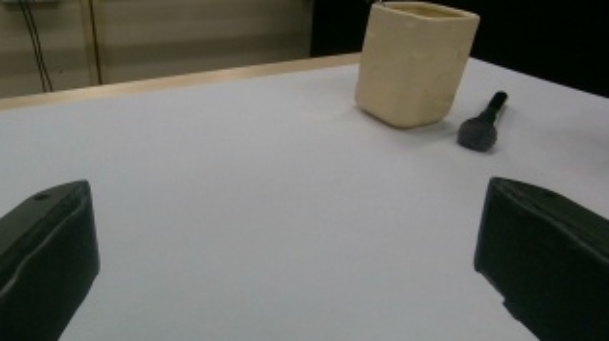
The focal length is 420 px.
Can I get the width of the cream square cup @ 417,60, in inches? About 3.9 inches, judging by the image.
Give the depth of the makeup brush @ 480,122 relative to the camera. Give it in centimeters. About 38.8 centimeters from the camera.
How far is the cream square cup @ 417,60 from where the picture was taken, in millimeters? The cream square cup @ 417,60 sits about 379 millimeters away.
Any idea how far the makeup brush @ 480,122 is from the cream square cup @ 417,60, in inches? I'd say 3.3 inches.
